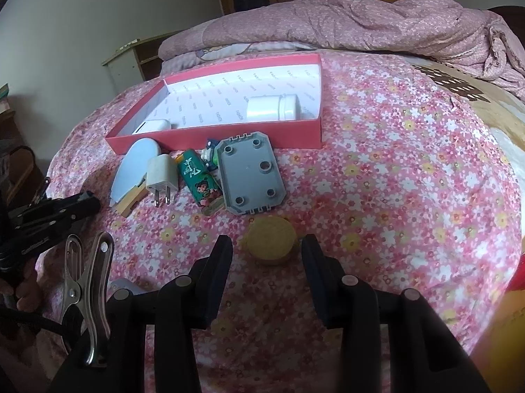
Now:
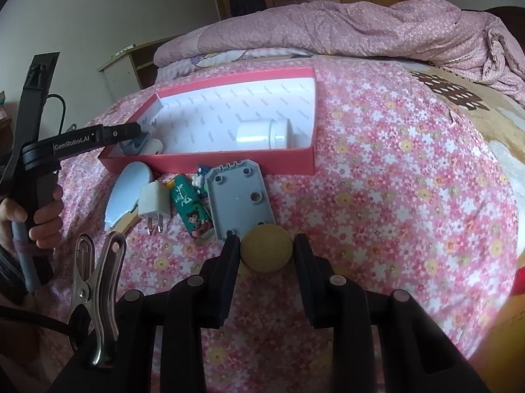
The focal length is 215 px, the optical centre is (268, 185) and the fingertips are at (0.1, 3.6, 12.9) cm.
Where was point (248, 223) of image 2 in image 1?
[257, 191]
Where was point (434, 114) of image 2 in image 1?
[435, 98]
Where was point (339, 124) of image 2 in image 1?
[344, 105]
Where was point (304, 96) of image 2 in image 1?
[310, 81]
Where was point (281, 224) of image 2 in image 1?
[291, 192]
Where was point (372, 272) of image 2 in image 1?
[382, 238]
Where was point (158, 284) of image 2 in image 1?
[162, 255]
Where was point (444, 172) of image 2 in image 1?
[446, 148]
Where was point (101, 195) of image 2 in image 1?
[107, 175]
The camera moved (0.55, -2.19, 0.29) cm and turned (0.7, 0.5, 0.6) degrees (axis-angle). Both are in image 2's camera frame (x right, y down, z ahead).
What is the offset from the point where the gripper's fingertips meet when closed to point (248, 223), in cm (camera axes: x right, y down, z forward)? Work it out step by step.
Match in image 1: (257, 191)
Lens distortion: small
Corrected for the turn = (257, 191) rotated by (-0.7, -0.5, -0.6) degrees = (255, 194)
Shift in y = 194 − 223 = -29 px
Pixels from centre = 194 − 185 = 9 px
Depth = (focal length × move down − pixels from centre × move ahead) / shift = (215 × (-2.19) − 9 × 0.29) / (-29) = (-470.85 − 2.61) / (-29) = -473.46 / (-29) = 16.3 cm
Right of the camera = (x − centre x) × depth / focal length = (248 − 268) × 16.3 / 215 = -1.5 cm
Down from the camera = (y − centre y) × depth / focal length = (223 − 185) × 16.3 / 215 = 2.9 cm
From the fingertips = (right, down, depth) − fingertips = (-1.5, 2.9, 16.3) − (0.1, 3.6, 12.9) = (-1.6, -0.7, 3.4) cm
Between the fingers? no
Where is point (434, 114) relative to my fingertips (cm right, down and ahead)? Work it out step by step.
Match in image 1: (435, 98)
Lens distortion: too large to triangulate
Estimated depth ≈ 16.6 cm
Right of the camera ≈ 17.5 cm
Down from the camera ≈ -7.5 cm
From the fingertips = (right, down, depth) − fingertips = (17.5, -7.5, 16.6) − (0.1, 3.6, 12.9) = (17.4, -11.1, 3.7) cm
Between the fingers? no
